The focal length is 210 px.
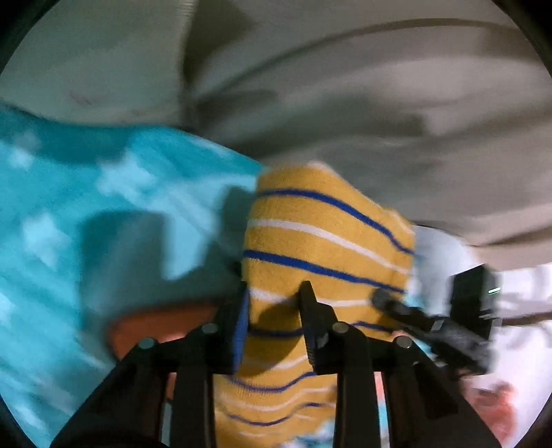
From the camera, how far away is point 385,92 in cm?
13.0

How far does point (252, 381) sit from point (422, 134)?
10.25 inches

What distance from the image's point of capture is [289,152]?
0.835ft

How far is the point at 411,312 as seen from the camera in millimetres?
167

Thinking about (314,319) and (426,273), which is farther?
(426,273)

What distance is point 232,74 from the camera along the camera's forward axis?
153 mm

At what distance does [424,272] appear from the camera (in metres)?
0.383

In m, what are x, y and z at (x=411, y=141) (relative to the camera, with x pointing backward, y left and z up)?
(-0.178, -0.144, 0.094)

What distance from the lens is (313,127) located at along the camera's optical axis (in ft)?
0.673

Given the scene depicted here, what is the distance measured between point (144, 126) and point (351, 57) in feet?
0.591

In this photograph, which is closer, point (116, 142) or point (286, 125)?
point (116, 142)

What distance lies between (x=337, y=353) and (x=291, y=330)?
51 mm

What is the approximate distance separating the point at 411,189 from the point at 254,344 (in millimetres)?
288

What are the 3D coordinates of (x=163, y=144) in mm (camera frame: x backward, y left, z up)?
(-156, 100, 75)

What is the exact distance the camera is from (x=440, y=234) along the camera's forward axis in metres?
0.371

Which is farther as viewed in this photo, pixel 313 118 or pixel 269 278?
pixel 313 118

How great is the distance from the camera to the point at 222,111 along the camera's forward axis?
0.206 meters

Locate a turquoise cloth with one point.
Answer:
(86, 214)
